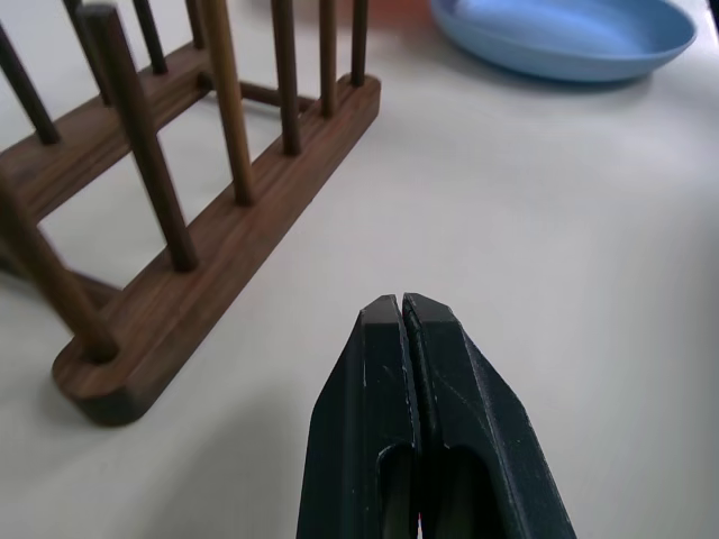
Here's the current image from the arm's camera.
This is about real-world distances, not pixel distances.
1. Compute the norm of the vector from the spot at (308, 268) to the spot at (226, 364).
5.1 centimeters.
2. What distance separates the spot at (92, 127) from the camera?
21.1 centimeters.
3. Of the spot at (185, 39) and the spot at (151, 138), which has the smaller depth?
The spot at (151, 138).
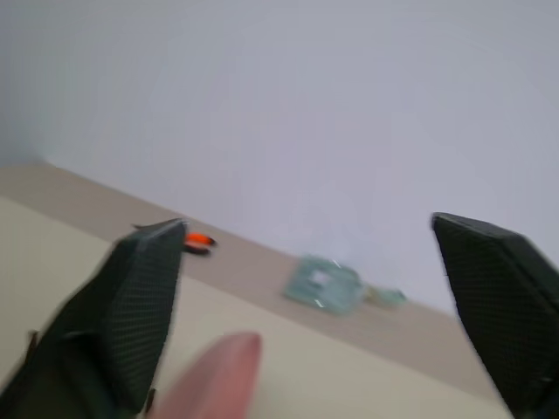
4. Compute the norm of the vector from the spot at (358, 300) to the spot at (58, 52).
85.8 centimeters.
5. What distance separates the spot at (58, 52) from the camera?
79.8 centimeters.
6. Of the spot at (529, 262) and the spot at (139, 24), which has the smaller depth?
The spot at (529, 262).
